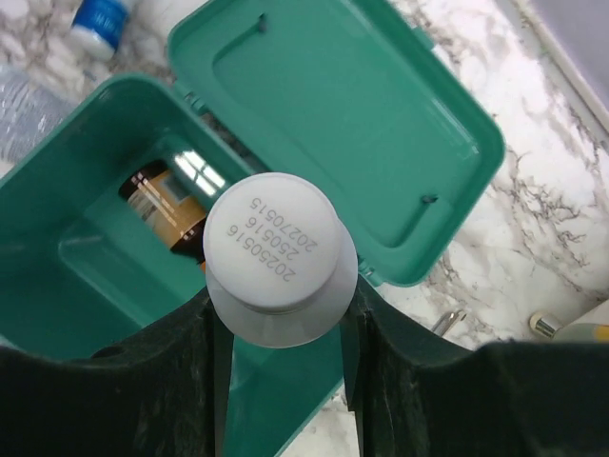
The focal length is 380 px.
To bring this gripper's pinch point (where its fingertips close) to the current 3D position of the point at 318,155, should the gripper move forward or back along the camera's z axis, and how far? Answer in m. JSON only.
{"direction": "forward", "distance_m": 0.112}

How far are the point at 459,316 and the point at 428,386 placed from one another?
1.203 ft

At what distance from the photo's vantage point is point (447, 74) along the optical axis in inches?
10.80

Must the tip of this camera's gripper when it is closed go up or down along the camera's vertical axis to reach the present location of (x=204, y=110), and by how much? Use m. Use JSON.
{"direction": "up", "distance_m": 0.084}

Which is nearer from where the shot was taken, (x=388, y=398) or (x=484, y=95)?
(x=388, y=398)

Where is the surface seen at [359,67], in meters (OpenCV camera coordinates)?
(0.039, -0.121, 0.277)

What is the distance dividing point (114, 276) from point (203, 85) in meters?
0.19

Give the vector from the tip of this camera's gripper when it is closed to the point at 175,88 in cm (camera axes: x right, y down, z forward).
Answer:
(-6.4, -9.5, 5.1)

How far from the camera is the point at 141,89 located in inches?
8.32

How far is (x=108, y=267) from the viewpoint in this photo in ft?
1.03

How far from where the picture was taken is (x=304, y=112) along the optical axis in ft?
0.85

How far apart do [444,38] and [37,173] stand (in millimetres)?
365

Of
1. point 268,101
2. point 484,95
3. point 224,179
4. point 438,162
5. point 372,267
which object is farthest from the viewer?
point 484,95

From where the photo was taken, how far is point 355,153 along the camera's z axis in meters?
0.27

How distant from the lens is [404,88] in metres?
0.29

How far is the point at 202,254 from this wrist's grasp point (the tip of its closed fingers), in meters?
0.16

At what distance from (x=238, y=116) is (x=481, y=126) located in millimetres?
185

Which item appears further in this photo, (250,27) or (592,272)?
(592,272)

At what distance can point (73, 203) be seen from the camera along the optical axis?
0.28 m

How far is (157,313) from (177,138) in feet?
0.50

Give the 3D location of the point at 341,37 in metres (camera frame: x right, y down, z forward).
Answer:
(0.026, -0.141, 0.274)

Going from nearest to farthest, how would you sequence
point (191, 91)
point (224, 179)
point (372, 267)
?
point (191, 91) < point (372, 267) < point (224, 179)

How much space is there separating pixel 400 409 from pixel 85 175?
0.27m

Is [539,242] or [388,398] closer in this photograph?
[388,398]

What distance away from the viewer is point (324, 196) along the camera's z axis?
0.273 feet

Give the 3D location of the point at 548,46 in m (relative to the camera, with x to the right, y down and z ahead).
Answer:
(0.257, -0.195, 0.393)

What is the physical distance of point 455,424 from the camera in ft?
0.16
